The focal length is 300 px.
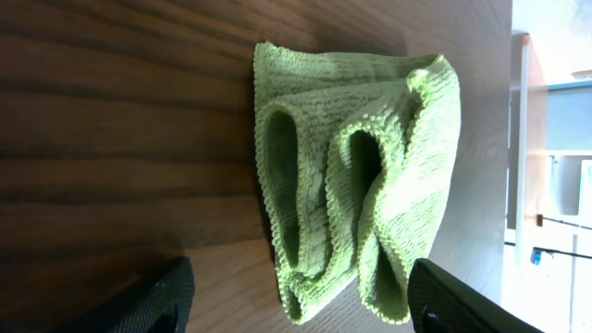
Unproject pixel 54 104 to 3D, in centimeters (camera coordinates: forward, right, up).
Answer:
(7.2, -5.9, 1.5)

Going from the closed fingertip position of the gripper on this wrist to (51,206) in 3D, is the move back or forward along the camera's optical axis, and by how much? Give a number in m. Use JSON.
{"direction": "back", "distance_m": 0.023}

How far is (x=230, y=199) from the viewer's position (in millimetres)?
113

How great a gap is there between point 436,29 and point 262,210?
26.1cm

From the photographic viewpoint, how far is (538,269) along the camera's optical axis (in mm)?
2747

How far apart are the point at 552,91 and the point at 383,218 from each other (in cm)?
262.7

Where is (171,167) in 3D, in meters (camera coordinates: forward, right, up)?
(0.095, -0.040, 0.000)

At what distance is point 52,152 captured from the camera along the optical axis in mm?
72

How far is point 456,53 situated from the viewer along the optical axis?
34.2cm

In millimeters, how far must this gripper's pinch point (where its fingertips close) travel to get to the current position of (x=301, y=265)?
23

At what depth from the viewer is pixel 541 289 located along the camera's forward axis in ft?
9.064

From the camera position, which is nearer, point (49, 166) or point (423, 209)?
point (49, 166)

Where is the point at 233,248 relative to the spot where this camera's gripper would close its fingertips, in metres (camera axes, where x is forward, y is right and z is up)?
(0.020, -0.024, 0.003)

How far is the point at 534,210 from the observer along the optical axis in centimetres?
130.1

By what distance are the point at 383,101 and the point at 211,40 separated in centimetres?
6.5

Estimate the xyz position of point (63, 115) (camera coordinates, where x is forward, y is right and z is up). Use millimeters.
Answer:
(74, -58, 13)

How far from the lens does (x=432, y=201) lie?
167 millimetres

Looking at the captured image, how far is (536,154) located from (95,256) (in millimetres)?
1663

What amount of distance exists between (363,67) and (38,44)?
0.133 meters

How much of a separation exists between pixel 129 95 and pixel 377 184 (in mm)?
86

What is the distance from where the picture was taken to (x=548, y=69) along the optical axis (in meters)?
1.459

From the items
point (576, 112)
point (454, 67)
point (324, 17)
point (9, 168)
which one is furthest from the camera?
point (576, 112)

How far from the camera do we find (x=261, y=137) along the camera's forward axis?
111 millimetres

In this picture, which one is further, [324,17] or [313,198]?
[324,17]

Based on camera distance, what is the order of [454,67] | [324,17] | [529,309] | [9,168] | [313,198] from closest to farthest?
[9,168] < [313,198] < [324,17] < [454,67] < [529,309]

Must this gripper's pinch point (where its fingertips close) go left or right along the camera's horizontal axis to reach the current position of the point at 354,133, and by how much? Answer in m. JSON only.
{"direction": "right", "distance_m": 0.021}

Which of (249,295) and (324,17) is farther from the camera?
(324,17)
